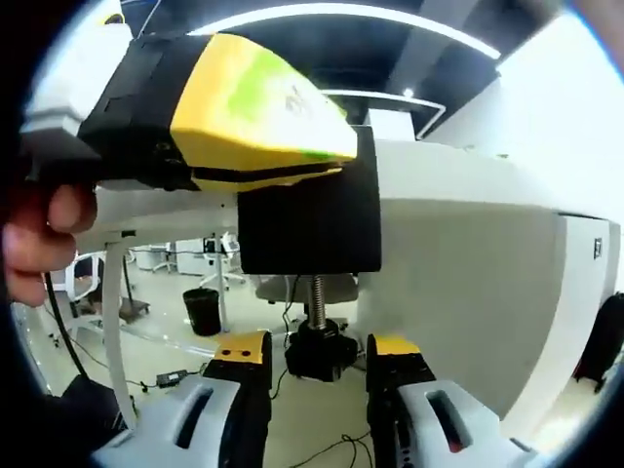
Prompt: What's the depth to point (413, 107) (m)? Return JSON.
Response: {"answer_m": 2.844}

Prompt: Out of point (458, 157) and point (300, 387), which is closer in? Return JSON.
Response: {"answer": "point (458, 157)"}

Prompt: between point (162, 301) and point (327, 224) which is further from camera
Return JSON.
Response: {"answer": "point (162, 301)"}

Prompt: Find the distance between point (466, 186) and the camera. Report lengths in m. Return JSON.
Response: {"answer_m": 0.069}

Prompt: Work out how far point (361, 101) is from the camera's viewpoint. Report lengths in m. Return JSON.
Response: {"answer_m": 2.887}

Prompt: Find the real distance, not the image one, between point (327, 224) and point (466, 186). Report lengths in m. Return JSON.
Response: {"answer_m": 0.061}

